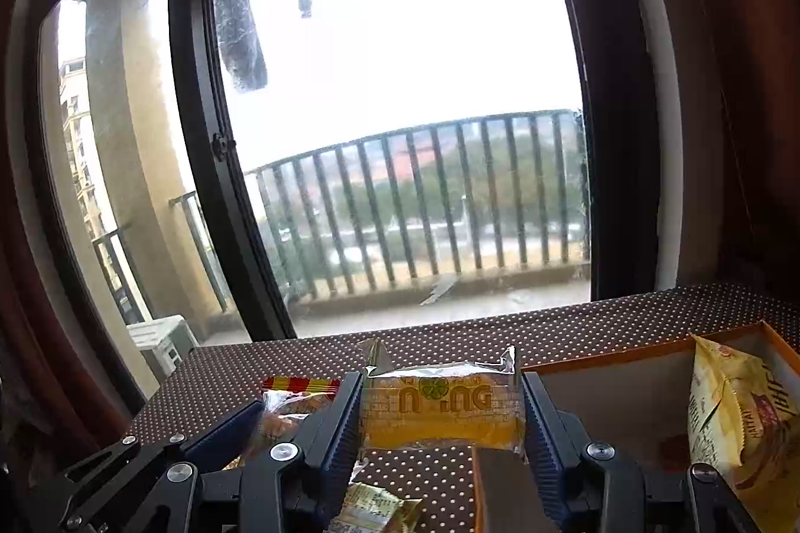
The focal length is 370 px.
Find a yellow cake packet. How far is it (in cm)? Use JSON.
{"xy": [441, 410], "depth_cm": 10.8}
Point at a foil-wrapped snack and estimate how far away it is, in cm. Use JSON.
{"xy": [370, 529], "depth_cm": 24.5}
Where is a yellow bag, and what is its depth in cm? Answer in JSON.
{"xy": [740, 434], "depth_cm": 14.2}
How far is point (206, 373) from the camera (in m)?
0.531
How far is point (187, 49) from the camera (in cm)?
45.1
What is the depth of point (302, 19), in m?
0.510
